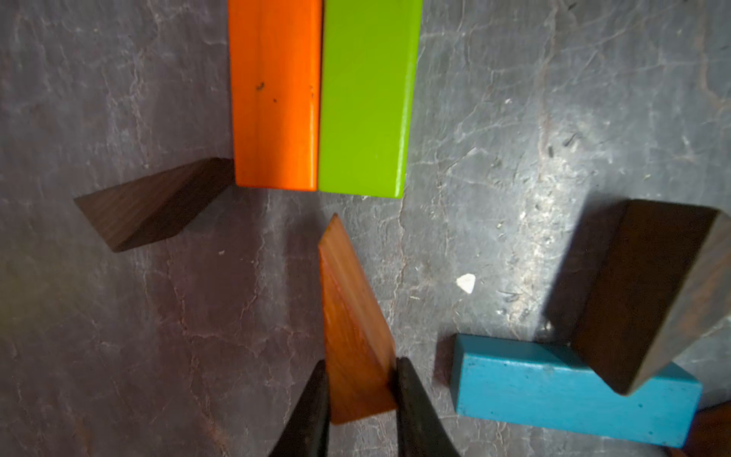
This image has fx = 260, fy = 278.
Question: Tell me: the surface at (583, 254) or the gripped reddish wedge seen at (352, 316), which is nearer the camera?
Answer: the gripped reddish wedge seen at (352, 316)

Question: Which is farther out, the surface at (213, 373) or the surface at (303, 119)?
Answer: the surface at (213, 373)

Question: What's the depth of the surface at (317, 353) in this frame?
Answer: 13.5 centimeters

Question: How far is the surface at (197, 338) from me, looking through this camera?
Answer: 14.4 centimeters

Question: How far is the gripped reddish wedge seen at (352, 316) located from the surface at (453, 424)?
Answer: 10.3 centimeters

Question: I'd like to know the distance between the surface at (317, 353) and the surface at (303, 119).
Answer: 10.8 centimeters

